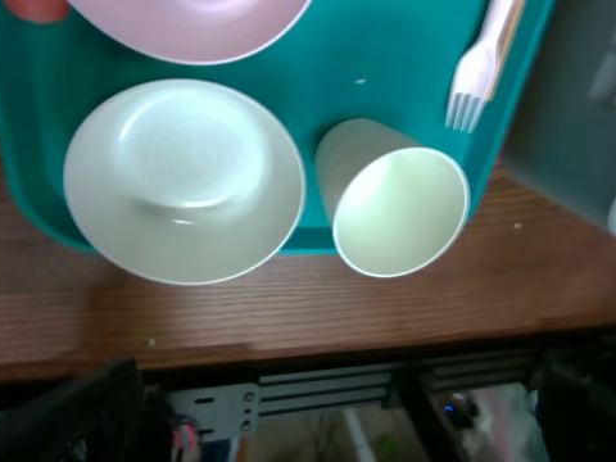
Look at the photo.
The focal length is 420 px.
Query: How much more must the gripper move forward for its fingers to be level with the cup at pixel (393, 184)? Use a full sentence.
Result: To be level with the cup at pixel (393, 184), the gripper must still advance 19.4 centimetres.
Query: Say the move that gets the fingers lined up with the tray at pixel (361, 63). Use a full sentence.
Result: For the TCP to aim directly at the tray, the required in-plane correction is 1.2 centimetres right and 5.3 centimetres up.
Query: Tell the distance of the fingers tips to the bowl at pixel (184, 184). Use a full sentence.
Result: The straight-line distance between the gripper tips and the bowl at pixel (184, 184) is 20.2 centimetres.
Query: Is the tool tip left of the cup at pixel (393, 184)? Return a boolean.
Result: true
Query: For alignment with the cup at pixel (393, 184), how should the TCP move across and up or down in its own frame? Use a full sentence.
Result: To line the gripper up with the cup at pixel (393, 184) in its own frame, it should move 3.5 centimetres right and 2.2 centimetres down.
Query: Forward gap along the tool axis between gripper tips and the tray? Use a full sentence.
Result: In the pointing direction, the distance still to close between the jaws and the tray is 20.3 centimetres.
